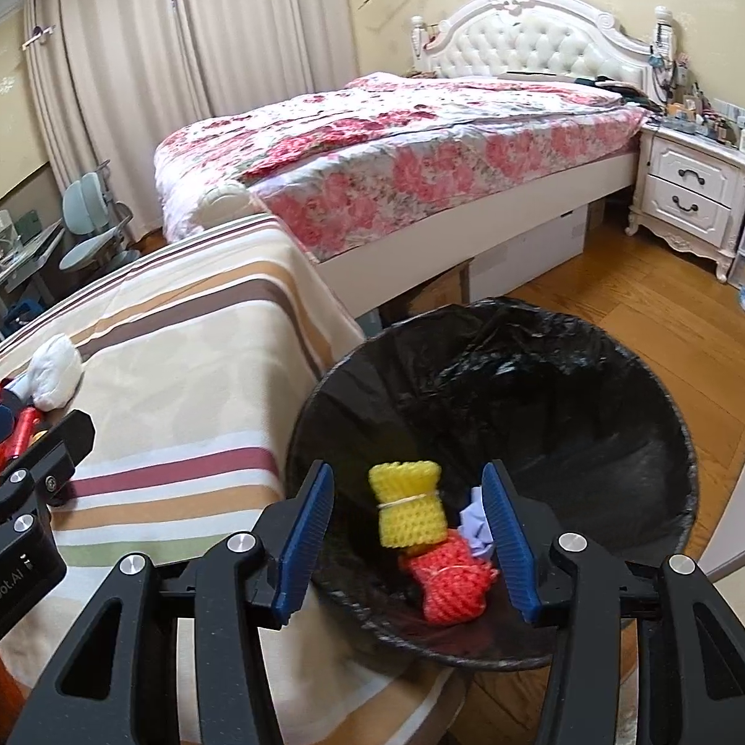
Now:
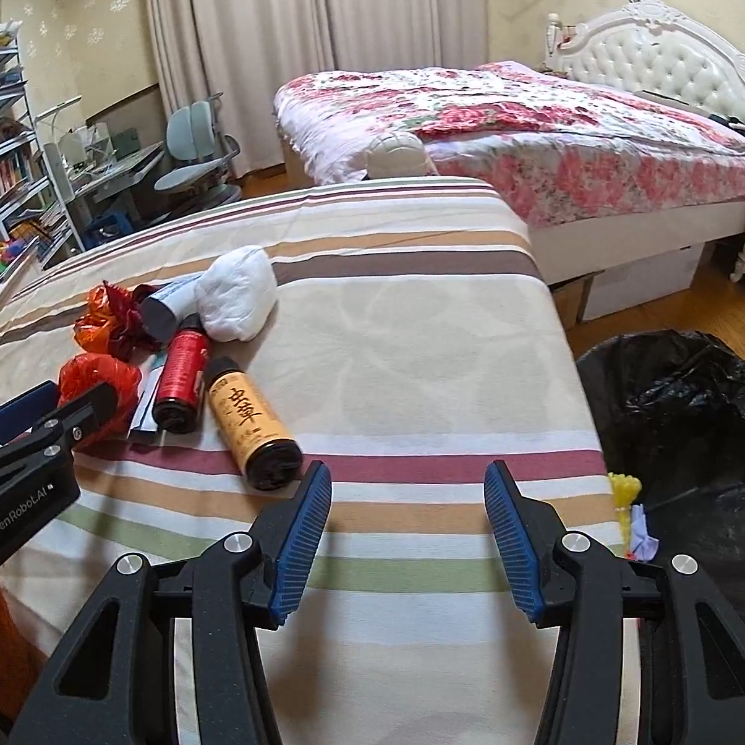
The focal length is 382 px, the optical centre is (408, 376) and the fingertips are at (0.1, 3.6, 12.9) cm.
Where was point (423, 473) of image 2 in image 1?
[130, 482]
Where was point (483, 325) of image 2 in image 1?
[198, 357]
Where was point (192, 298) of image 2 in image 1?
[28, 383]
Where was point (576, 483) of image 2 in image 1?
[227, 477]
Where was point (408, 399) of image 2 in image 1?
[134, 429]
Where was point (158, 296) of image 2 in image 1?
[9, 386]
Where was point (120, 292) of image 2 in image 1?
out of view
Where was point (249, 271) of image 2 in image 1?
[52, 356]
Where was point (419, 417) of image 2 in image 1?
[137, 441]
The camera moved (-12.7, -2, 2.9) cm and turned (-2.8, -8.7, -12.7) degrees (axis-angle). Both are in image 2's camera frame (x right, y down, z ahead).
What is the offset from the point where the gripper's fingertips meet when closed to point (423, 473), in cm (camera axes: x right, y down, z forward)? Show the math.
Match in image 1: (130, 482)
Lens distortion: too large to triangulate
Depth ≈ 13.9 cm
Right of the camera = (x − centre x) × depth ÷ focal length = (423 − 408) × 13.9 ÷ 382 = 0.5 cm
Down from the camera = (y − centre y) × depth ÷ focal length = (473 − 376) × 13.9 ÷ 382 = 3.5 cm
Offset = (right, down, depth) − fingertips = (0.5, 3.5, 13.9) − (0.1, 3.6, 12.9) = (0.4, -0.1, 1.0) cm
Between the fingers? maybe
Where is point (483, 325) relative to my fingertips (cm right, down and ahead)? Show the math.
Match in image 1: (198, 357)
Lens distortion: too large to triangulate
Depth ≈ 19.2 cm
Right of the camera = (x − centre x) × depth ÷ focal length = (483 − 408) × 19.2 ÷ 382 = 3.8 cm
Down from the camera = (y − centre y) × depth ÷ focal length = (325 − 376) × 19.2 ÷ 382 = -2.6 cm
Offset = (right, down, depth) − fingertips = (3.8, -2.6, 19.2) − (0.1, 3.6, 12.9) = (3.7, -6.2, 6.3) cm
Between the fingers? no
